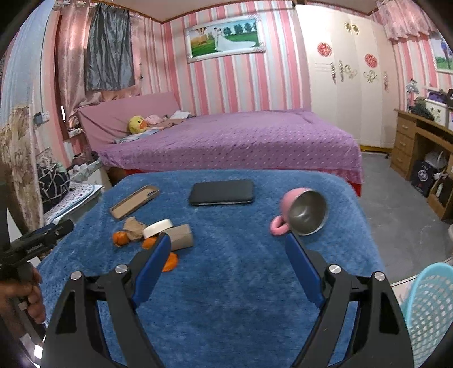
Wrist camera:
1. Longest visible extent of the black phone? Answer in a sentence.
The overall length of the black phone works out to 153 millimeters.
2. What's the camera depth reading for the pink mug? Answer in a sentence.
The distance between the lens and the pink mug is 290 millimeters.
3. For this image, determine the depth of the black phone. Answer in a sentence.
From the lens, the black phone is about 405 millimeters away.
